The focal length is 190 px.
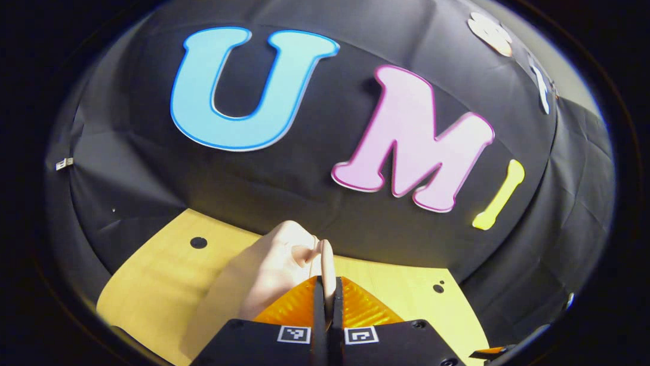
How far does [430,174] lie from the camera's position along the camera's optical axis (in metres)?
0.399

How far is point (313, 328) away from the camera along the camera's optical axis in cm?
6.4

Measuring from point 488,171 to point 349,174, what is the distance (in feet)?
1.322

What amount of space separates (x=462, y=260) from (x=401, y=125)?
2.258 ft

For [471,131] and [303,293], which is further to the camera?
[471,131]

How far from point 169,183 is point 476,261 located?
1240 mm

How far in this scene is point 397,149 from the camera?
37.1 cm

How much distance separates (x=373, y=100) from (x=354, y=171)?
6.76 inches

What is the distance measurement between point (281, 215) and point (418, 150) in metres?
0.379

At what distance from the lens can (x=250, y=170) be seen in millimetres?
405

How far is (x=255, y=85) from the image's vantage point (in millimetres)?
304

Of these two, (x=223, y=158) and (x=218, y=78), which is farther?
(x=223, y=158)

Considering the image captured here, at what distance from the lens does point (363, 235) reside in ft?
1.669

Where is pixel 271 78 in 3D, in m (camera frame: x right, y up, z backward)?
(-0.100, 0.221, -0.297)

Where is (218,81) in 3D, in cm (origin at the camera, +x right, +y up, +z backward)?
(-21.3, 23.4, -28.9)

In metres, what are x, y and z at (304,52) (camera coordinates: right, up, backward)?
(-0.039, 0.276, -0.276)

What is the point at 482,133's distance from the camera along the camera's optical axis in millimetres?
342

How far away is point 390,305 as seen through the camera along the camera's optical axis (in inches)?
17.42

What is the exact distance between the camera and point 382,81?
30.7 cm

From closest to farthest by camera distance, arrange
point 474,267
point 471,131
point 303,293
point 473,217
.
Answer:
point 303,293, point 471,131, point 473,217, point 474,267

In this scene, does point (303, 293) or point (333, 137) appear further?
point (333, 137)

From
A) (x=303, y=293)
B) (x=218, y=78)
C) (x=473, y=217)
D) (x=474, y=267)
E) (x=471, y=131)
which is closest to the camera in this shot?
(x=303, y=293)

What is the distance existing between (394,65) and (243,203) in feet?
1.670
